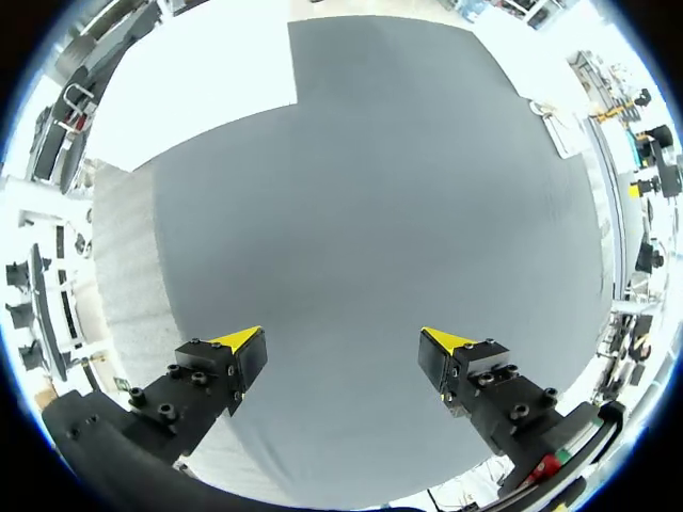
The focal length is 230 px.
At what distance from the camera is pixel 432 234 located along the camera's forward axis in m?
0.328

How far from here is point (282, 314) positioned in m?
0.312

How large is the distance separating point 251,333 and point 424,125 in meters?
0.402

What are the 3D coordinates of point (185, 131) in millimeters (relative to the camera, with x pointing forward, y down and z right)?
(300, -229, -291)

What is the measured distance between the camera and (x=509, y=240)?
0.339 meters

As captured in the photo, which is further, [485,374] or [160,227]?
[160,227]

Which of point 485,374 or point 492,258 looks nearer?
point 485,374

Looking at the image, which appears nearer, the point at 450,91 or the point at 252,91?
the point at 252,91

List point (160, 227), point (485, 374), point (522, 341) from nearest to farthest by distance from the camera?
point (485, 374), point (160, 227), point (522, 341)

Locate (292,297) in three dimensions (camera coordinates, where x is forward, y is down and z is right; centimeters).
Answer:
(31.4, 6.1, -6.9)

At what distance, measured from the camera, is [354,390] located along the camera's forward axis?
1.037 feet

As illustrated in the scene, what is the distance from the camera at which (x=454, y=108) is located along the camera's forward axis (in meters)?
0.338

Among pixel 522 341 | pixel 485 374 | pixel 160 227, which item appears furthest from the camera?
pixel 522 341

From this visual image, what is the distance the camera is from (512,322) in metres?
0.336

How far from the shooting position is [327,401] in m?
0.313

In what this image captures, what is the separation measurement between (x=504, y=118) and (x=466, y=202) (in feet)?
0.914

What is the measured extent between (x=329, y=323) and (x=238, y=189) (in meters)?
0.244

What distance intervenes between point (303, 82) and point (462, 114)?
0.313m

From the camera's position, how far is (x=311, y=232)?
1.041ft

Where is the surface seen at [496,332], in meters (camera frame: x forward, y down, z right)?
(0.333, 0.147, 0.293)

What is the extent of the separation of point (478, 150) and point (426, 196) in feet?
0.546

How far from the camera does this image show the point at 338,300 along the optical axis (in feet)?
1.042

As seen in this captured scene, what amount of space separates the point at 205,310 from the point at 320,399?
0.765 feet
